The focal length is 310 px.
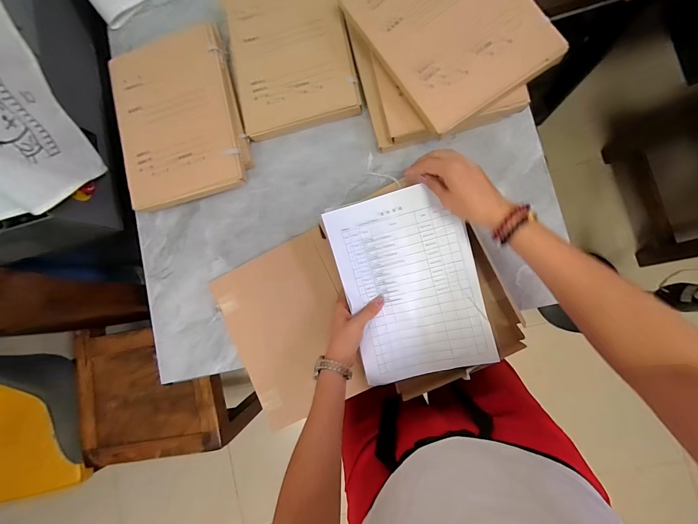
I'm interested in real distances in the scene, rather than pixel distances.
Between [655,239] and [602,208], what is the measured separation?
0.208 metres

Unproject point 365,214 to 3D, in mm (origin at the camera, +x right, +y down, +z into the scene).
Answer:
(27, -78, 512)

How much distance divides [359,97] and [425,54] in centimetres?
13.3

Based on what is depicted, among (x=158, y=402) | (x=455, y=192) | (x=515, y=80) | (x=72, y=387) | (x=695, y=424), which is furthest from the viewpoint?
(x=72, y=387)

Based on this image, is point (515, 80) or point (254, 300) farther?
point (254, 300)

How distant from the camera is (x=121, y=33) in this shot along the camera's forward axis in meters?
0.684

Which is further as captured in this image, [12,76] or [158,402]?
[158,402]

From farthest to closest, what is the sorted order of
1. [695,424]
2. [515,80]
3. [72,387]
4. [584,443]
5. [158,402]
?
[72,387]
[158,402]
[584,443]
[515,80]
[695,424]

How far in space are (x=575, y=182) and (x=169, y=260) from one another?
1572 millimetres

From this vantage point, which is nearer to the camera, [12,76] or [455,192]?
[455,192]

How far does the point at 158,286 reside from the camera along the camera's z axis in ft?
2.107

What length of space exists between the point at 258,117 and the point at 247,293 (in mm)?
340

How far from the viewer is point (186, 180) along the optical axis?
0.608m

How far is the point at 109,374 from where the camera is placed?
103.5cm

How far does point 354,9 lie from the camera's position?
0.523 m

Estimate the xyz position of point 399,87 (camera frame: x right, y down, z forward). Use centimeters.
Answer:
(8.5, -29.5, 52.9)

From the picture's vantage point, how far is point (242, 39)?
61.3 cm

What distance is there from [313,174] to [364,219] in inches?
6.62

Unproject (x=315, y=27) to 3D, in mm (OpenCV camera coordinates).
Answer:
(-63, -443, 593)

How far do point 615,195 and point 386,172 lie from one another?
1235 mm

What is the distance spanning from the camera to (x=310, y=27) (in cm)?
59.6

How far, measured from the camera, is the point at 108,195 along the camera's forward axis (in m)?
0.714

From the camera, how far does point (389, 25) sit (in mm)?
508
